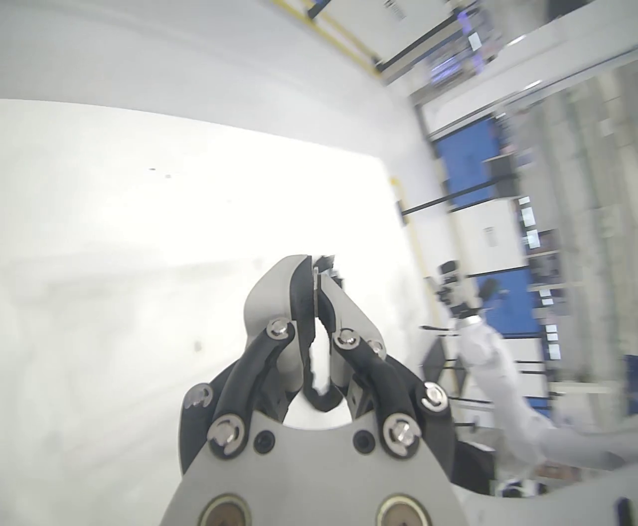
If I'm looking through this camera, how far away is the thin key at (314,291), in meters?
Roughly 0.128 meters
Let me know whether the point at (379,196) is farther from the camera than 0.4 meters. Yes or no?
Yes
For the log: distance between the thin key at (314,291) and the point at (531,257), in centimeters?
Roughly 461.6 centimeters
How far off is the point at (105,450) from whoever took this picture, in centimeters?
Roughly 19.6 centimeters
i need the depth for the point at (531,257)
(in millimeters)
Roughly 3401 millimeters
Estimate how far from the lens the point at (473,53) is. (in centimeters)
Roughly 291.8 centimeters
